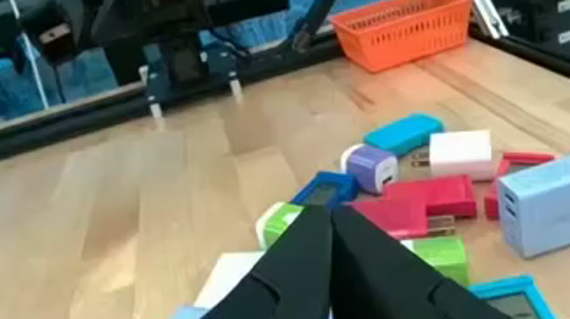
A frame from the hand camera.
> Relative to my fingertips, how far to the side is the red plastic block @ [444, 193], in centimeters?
10.9 centimeters to the right to line up with the red plastic block @ [444, 193].
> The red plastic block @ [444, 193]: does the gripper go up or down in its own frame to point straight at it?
In gripper coordinates, pointing straight at the red plastic block @ [444, 193] requires the gripper to move down.
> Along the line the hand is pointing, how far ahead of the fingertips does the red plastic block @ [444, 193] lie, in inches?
Roughly 10.2 inches ahead of the tips.
